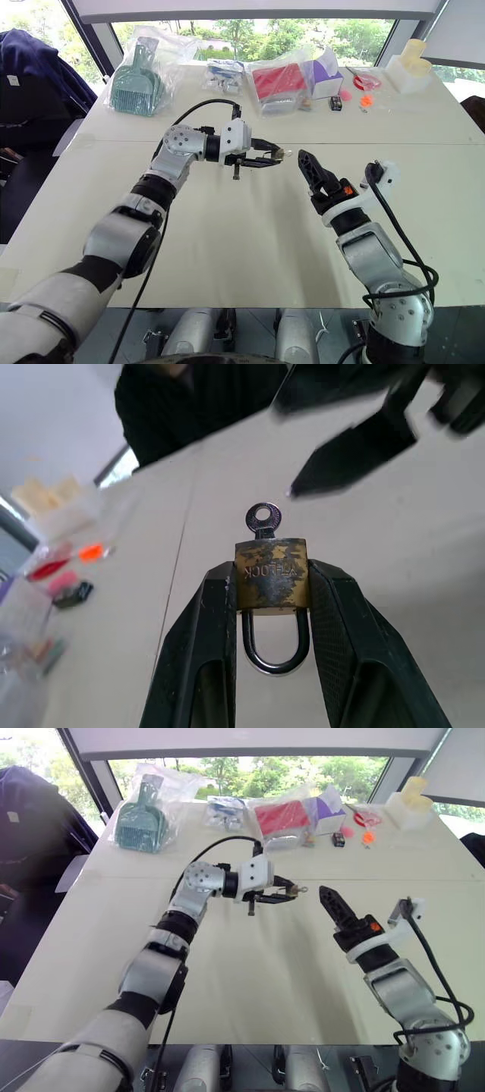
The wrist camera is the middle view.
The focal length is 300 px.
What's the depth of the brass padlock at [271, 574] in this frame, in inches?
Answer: Around 3.6 in.
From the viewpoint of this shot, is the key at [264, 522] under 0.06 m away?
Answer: no
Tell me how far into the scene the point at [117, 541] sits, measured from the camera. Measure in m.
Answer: The point at [117, 541] sits about 0.435 m away.
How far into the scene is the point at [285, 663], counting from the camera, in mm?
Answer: The point at [285, 663] sits about 92 mm away.
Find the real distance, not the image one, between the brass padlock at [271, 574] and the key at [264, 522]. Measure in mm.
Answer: Roughly 27 mm in a straight line.
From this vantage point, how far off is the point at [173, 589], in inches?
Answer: Depth: 11.6 in.
